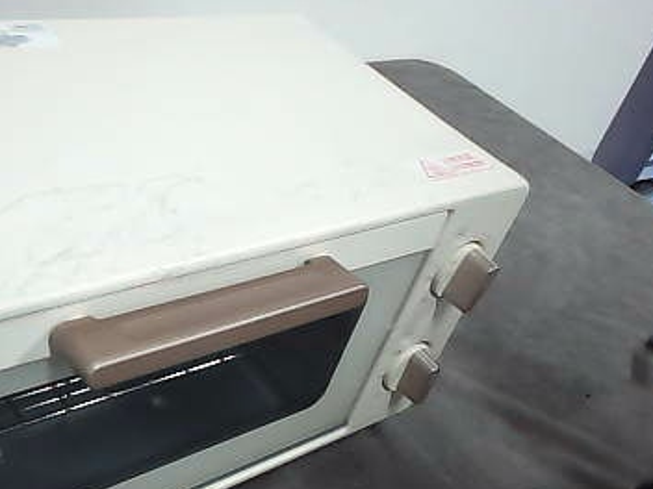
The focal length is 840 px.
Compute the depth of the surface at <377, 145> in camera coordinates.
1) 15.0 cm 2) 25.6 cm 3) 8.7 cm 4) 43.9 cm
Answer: 4)
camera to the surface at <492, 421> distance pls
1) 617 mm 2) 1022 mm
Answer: 1)
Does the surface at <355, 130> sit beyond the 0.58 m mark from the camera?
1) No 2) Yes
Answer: 1)
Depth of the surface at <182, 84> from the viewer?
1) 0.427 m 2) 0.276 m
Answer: 1)
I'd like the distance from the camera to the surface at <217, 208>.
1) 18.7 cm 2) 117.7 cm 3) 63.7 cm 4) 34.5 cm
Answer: 4)
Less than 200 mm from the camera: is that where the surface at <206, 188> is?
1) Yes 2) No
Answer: 2)
